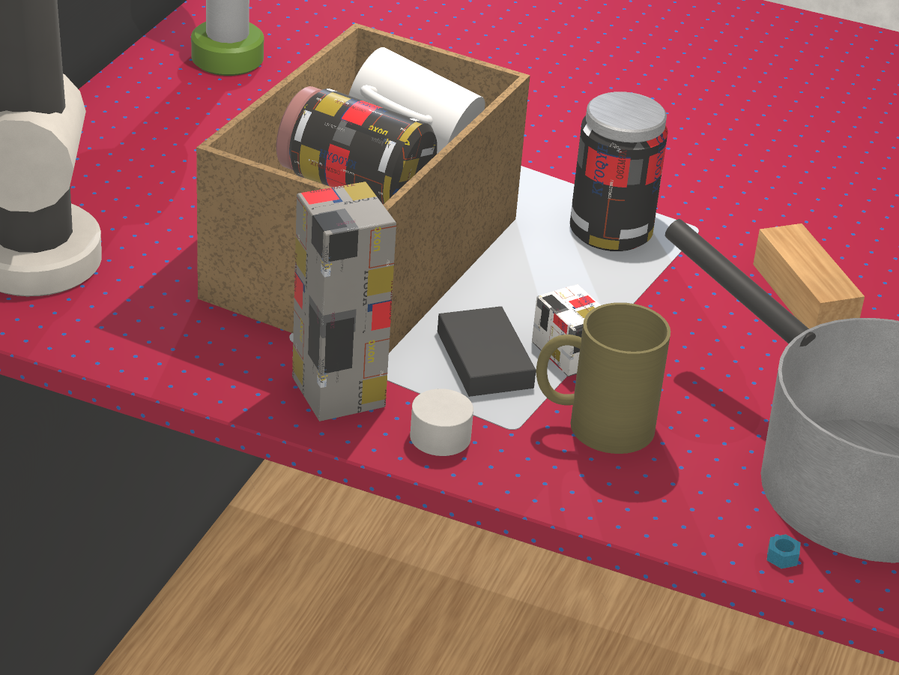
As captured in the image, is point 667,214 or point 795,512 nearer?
point 795,512

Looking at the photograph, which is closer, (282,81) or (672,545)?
(672,545)

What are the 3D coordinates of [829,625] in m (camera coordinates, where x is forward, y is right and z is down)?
(1.658, 0.313, 0.237)

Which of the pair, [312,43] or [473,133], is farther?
[312,43]

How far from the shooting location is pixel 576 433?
5.965ft

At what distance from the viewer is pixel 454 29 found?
2.452 metres

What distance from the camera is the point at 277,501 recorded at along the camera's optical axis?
309.4 cm

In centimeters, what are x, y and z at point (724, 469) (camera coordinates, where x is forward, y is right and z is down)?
(179.6, 24.6, 11.8)

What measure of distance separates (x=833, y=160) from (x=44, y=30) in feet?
2.988

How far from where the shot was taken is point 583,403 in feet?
5.881

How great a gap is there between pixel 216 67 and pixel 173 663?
91.3 centimetres

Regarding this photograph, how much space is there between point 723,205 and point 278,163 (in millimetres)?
491

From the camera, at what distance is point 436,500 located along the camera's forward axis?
1.755 meters

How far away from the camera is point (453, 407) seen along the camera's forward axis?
1.788 m

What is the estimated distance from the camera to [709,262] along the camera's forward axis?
182.9 cm

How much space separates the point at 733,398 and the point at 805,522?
0.636 feet

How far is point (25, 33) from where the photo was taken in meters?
1.806
